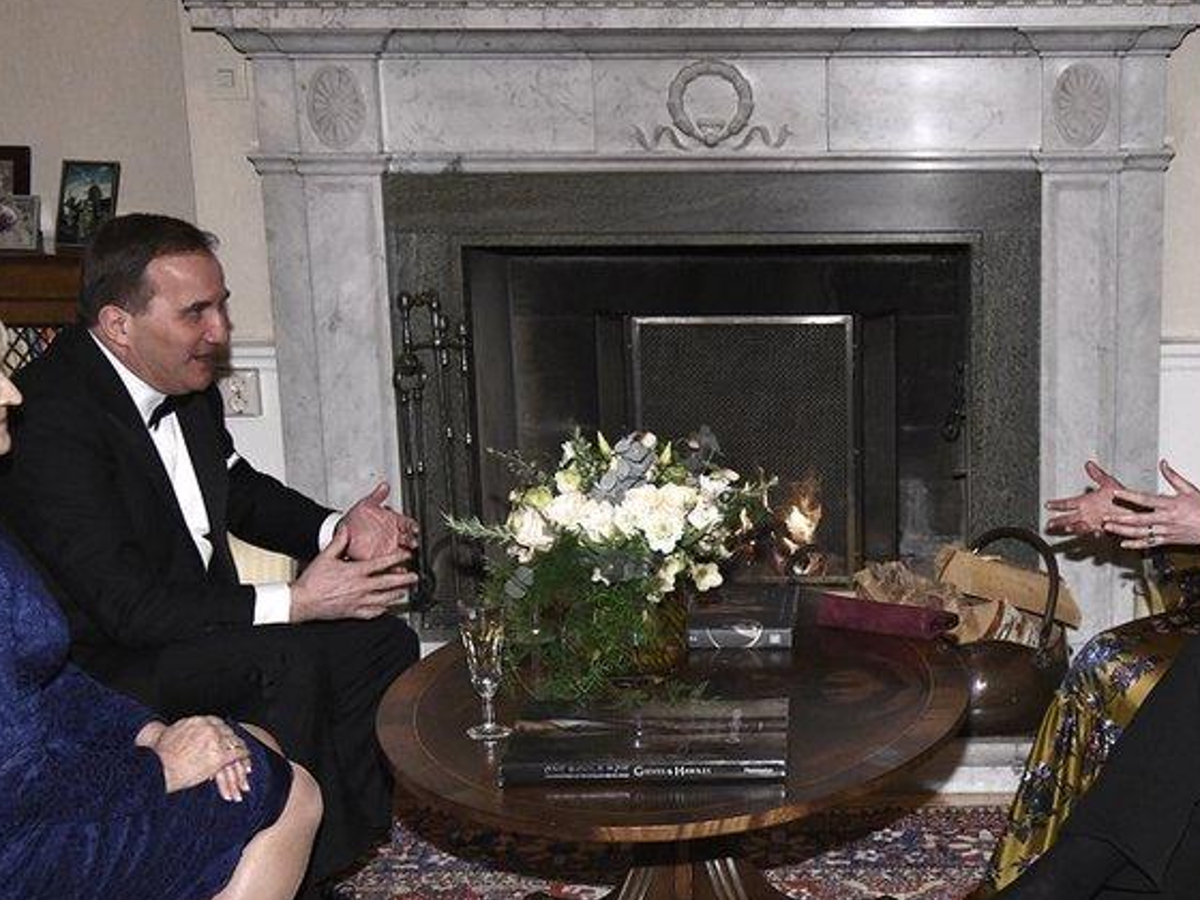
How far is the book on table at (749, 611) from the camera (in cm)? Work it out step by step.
Edge pixels: (687, 614), (796, 614)
Actual span ~ 18.3 cm
Span in the image = 796 - 687 = 109 px
Focal length ~ 1670 px
Distance from the camera = focal length * actual span / span in the image = 1670 * 18.3 / 109 = 280.4 cm
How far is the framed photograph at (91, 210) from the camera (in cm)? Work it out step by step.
Edge pixels: (90, 160), (82, 248)
Actual span ~ 22.6 cm
Span in the image = sqrt((90 - 82)**2 + (248 - 160)**2) = 88 px
Distance from the camera = focal length * actual span / span in the image = 1670 * 22.6 / 88 = 428.9 cm
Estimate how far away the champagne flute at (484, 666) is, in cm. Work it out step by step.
Edge pixels: (481, 605), (486, 742)
Actual span ~ 20.1 cm
Span in the image = sqrt((486 - 481)**2 + (742 - 605)**2) = 137 px
Distance from the camera = focal length * actual span / span in the image = 1670 * 20.1 / 137 = 245.0 cm
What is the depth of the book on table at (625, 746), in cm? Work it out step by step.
Edge pixels: (498, 748), (790, 742)
Actual span ~ 39.7 cm
Span in the image = sqrt((790 - 498)**2 + (748 - 742)**2) = 292 px
Distance from the camera = focal length * actual span / span in the image = 1670 * 39.7 / 292 = 227.1 cm
